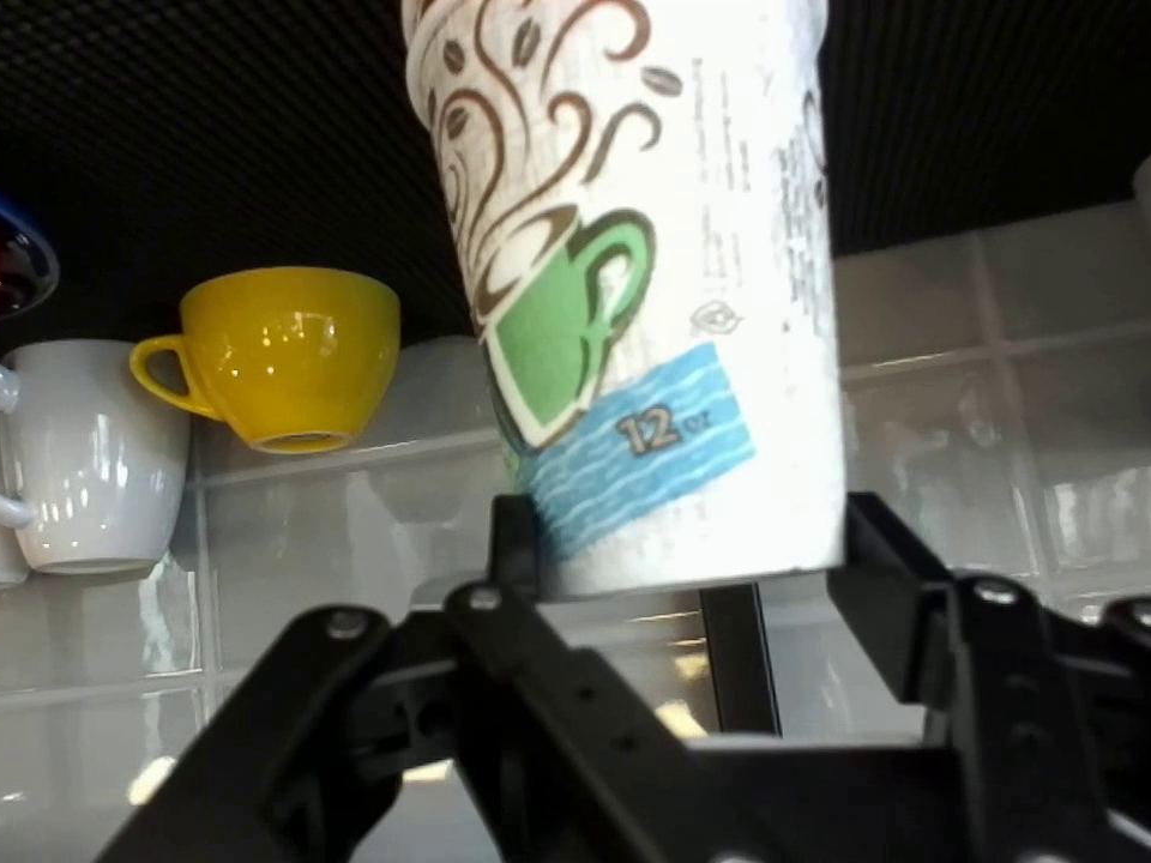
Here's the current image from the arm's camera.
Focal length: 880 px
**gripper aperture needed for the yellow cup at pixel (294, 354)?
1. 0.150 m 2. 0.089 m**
2.

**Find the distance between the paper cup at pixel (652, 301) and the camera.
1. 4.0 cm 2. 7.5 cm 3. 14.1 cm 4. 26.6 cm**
3.

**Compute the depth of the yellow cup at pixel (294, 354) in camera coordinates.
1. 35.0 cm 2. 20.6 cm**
1.

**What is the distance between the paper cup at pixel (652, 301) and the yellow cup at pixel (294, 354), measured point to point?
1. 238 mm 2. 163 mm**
1.

